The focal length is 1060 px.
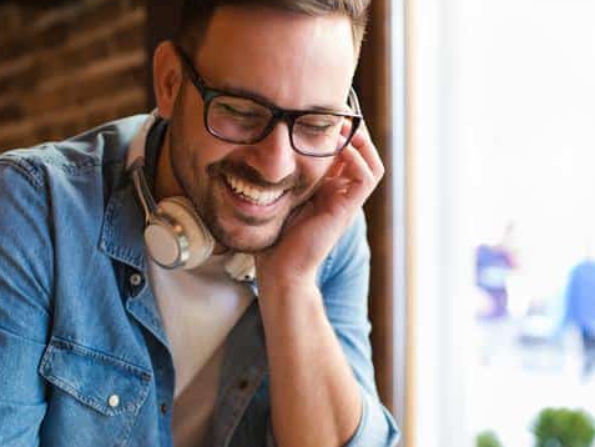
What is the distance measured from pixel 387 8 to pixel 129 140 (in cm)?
94

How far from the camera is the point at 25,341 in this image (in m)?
1.16

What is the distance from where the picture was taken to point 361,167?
4.51 ft

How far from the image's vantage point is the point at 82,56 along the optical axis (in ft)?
9.27

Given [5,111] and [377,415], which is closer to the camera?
[377,415]

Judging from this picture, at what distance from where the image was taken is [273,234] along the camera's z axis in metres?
1.34

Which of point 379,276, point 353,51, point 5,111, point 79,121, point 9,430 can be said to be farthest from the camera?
point 5,111

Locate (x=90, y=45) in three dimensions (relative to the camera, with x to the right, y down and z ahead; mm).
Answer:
(-542, -465, 2789)

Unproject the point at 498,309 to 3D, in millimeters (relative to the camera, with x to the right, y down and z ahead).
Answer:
(705, 301, 3743)

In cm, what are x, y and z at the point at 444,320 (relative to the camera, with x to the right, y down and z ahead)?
(31, 21, 227)

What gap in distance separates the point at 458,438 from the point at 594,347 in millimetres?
2177

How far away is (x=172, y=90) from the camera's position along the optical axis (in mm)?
1352

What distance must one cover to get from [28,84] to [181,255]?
209 cm

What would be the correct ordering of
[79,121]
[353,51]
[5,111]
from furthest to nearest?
[5,111] > [79,121] > [353,51]

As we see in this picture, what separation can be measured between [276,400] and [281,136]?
0.34 metres

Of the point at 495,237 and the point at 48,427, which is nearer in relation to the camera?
the point at 48,427

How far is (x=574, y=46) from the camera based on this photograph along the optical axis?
391 centimetres

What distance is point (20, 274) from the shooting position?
1191 mm

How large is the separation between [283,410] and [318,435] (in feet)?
0.18

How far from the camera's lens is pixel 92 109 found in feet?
8.98

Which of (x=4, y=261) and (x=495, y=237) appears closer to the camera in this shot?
(x=4, y=261)

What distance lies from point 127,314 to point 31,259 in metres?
0.16

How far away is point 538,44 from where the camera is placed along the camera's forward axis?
11.9 feet
